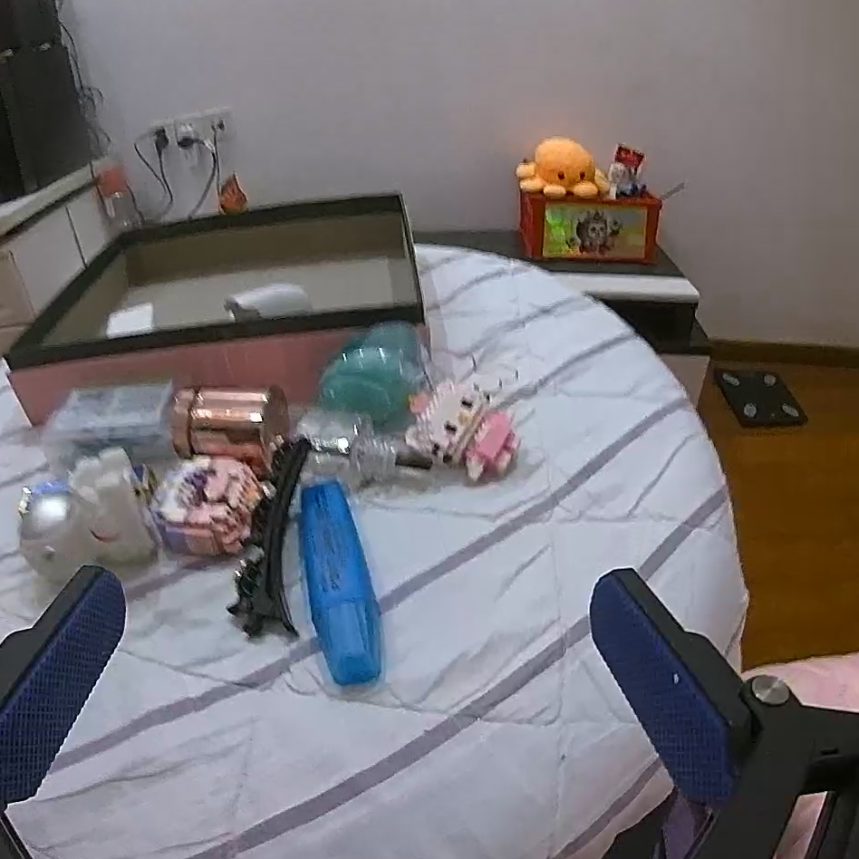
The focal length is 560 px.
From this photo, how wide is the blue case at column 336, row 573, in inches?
The estimated width of the blue case at column 336, row 573 is 1.0 inches.

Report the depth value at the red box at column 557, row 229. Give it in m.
The red box at column 557, row 229 has a depth from the camera of 1.165 metres.

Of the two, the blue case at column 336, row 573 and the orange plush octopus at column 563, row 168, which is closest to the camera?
Of the blue case at column 336, row 573 and the orange plush octopus at column 563, row 168, the lower depth value goes to the blue case.

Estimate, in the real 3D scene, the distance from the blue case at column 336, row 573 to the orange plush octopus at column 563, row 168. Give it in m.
The distance of the blue case at column 336, row 573 from the orange plush octopus at column 563, row 168 is about 1.157 metres.

